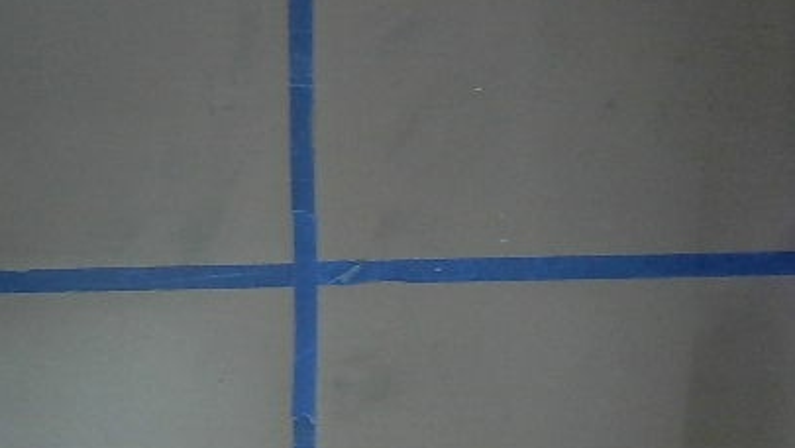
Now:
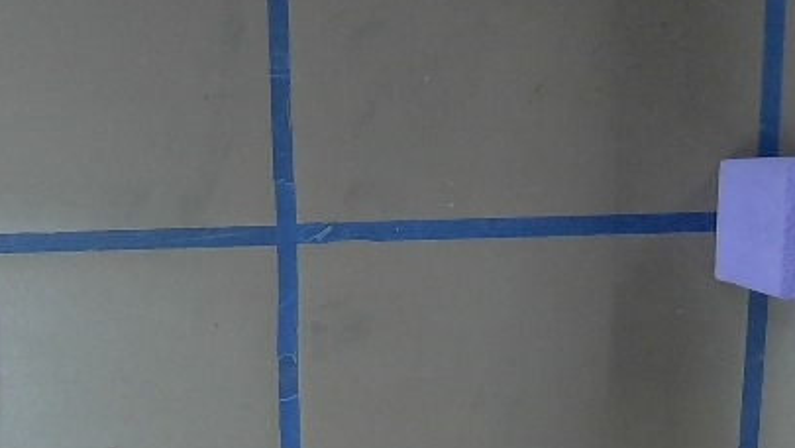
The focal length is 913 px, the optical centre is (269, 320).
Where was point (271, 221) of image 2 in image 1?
[288, 258]
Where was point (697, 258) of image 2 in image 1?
[794, 306]
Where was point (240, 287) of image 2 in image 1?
[250, 336]
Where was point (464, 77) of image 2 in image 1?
[522, 89]
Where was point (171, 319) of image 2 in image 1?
[168, 372]
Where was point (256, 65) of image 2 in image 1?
[272, 73]
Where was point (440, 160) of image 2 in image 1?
[491, 188]
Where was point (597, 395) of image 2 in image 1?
out of view
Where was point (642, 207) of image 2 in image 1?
[731, 246]
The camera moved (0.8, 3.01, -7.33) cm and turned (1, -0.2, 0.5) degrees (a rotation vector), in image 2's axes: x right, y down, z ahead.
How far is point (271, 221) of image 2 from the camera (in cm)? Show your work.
Same point in image 1: (288, 258)
Lens distortion: small
Without the rotation = (288, 258) rotated by (-1, 0.2, -0.5) degrees = (291, 274)
Disparity in y = 274 - 221 = 53 px
Pixels from centre = 274 - 320 = -46 px
Depth = (focal length · move down - pixels from centre · move ahead) / disparity = (913 · 3.01 - (-46) · (-7.33)) / 53 = (2748.13 - 337.18) / 53 = 2410.95 / 53 = 45.5 cm
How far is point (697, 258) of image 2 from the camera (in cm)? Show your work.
Same point in image 1: (794, 306)
Lens distortion: small
Without the rotation = (794, 306) rotated by (-1, 0.2, -0.5) degrees = (798, 317)
Disparity in x = 798 - 697 = 101 px
Pixels from centre = 798 - 269 = 529 px
Depth = (focal length · move right - pixels from centre · move ahead) / disparity = (913 · 0.8 - 529 · (-7.33)) / 101 = (730.4 - (-3877.57)) / 101 = 4607.97 / 101 = 45.6 cm
